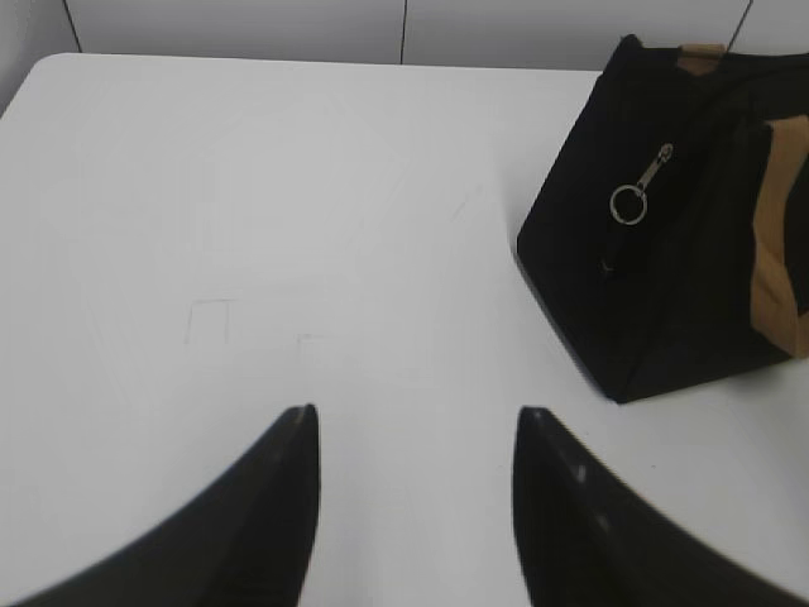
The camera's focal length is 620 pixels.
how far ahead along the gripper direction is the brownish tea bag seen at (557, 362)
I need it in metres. This photo doesn't show any brownish tea bag.
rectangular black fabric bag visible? Yes.
